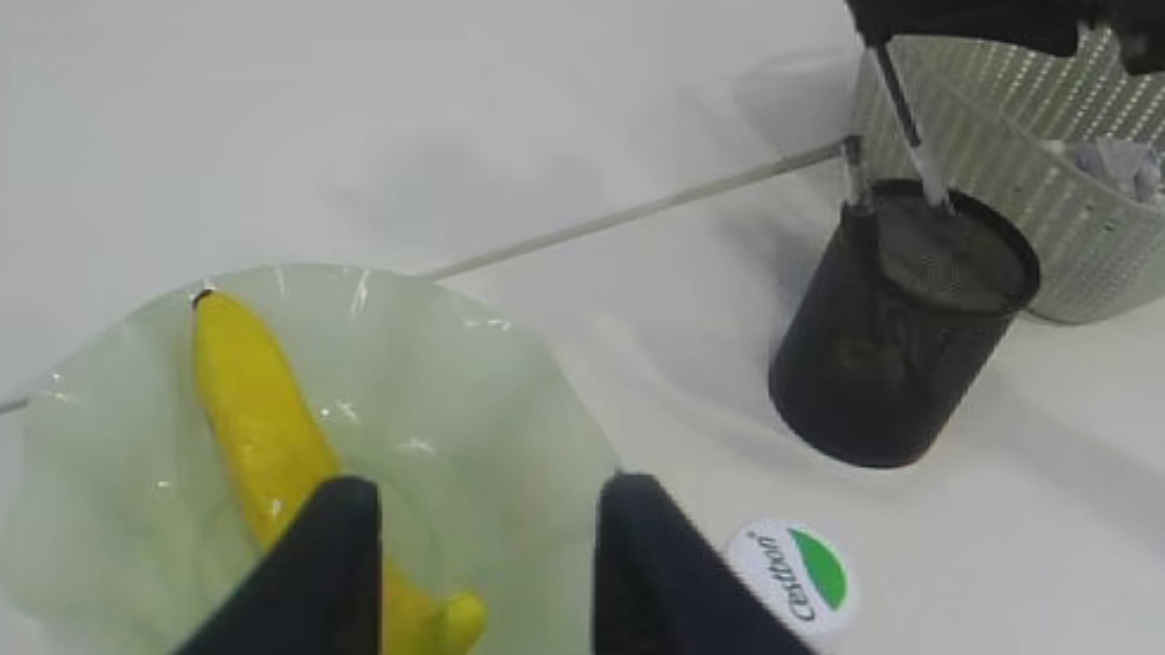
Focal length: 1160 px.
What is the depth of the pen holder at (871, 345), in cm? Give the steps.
Physical size ~ 13.0 cm
Opposite edges: (808, 442), (974, 200)
Size in the image = sqrt((974 - 808)**2 + (442 - 200)**2) = 293 px
Depth = focal length * physical size / size in the image = 1160 * 13.0 / 293 = 51.5 cm
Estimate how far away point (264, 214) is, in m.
0.596
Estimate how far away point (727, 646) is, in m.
0.084
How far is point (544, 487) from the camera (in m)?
0.453
